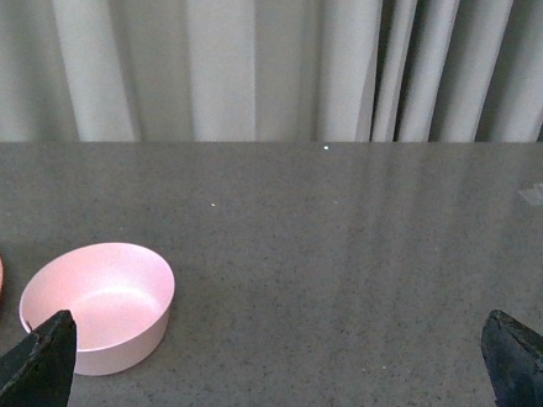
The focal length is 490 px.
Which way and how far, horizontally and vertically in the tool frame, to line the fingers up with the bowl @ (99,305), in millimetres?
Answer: 131 left, 214 down
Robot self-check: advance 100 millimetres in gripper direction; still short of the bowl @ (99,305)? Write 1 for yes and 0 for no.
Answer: 1
